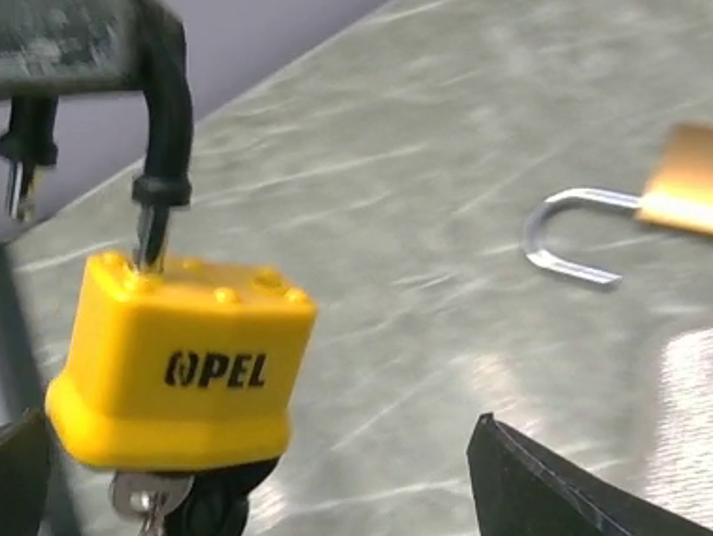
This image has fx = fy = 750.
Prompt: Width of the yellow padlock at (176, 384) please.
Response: roughly 4.2cm

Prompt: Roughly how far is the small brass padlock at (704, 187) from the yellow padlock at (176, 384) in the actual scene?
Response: Around 38.7cm, point to point.

